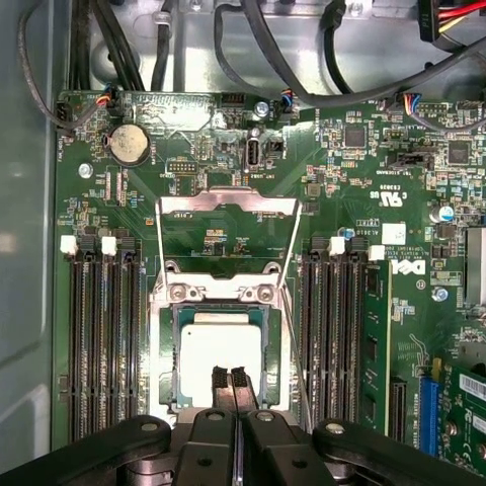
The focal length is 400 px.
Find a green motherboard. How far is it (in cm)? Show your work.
Pixel: (308, 230)
Opposite edges: (55, 273), (483, 294)
Size in pixels = √((483 - 55)² + (294 - 273)²) = 429 px
Real size ≈ 23.1 cm
Depth = focal length × real size / size in pixels = 400 × 23.1 / 429 = 21.5 cm
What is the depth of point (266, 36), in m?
0.163
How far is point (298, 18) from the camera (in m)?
0.235
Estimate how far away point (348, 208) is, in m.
0.222
